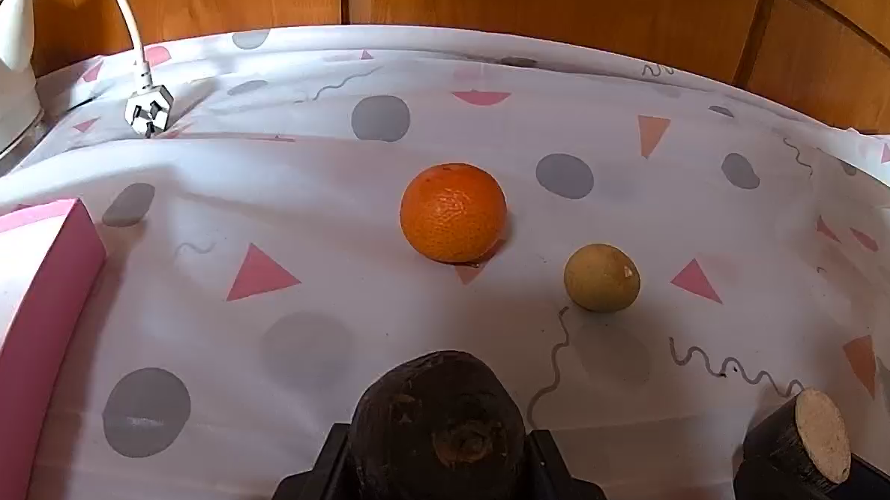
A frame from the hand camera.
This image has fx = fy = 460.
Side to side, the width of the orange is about 4.0 centimetres.
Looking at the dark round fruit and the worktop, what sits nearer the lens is the dark round fruit.
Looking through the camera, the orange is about 15.9 centimetres away.
